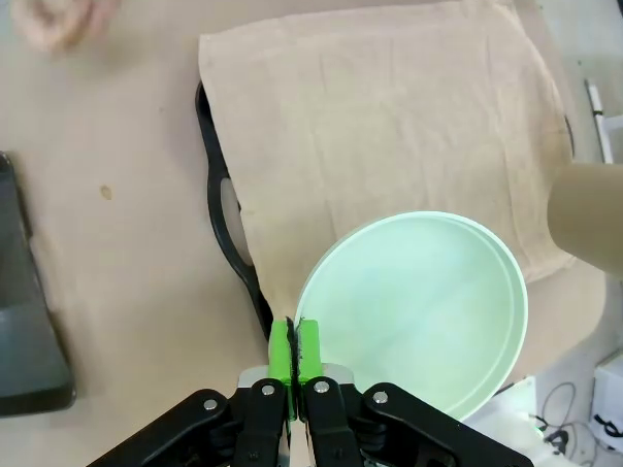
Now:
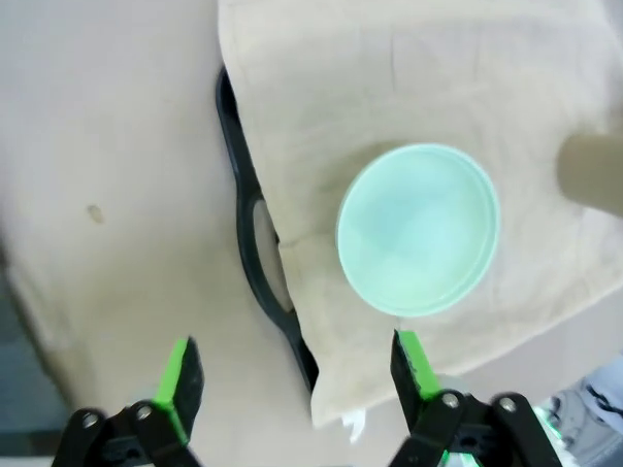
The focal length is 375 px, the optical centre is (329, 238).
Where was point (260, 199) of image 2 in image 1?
[227, 177]
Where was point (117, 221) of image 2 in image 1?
[121, 197]
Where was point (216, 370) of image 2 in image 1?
[192, 326]
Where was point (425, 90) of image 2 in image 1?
[350, 95]
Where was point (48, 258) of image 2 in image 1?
[65, 228]
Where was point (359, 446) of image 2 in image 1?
hidden
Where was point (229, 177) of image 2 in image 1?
[205, 164]
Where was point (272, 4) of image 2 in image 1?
[237, 42]
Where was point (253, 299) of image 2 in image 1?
[222, 261]
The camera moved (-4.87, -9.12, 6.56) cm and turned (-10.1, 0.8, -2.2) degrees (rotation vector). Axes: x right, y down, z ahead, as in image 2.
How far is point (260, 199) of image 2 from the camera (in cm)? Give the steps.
Same point in image 1: (227, 177)
Lens distortion: small
Corrected for the turn = (227, 177) rotated by (10.1, -0.8, 2.2) degrees = (220, 102)
Shift in y = 102 - 199 = -97 px
Pixels from centre = 102 - 238 = -136 px
Depth = (focal length * move down - pixels from centre * move ahead) / shift = (375 * (-9.12) - (-136) * 6.56) / (-97) = (-3420 - (-892.16)) / (-97) = -2527.84 / (-97) = 26.1 cm
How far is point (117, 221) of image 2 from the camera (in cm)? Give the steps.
Same point in image 1: (121, 197)
Lens distortion: too large to triangulate
Depth by eye ≈ 24.5 cm
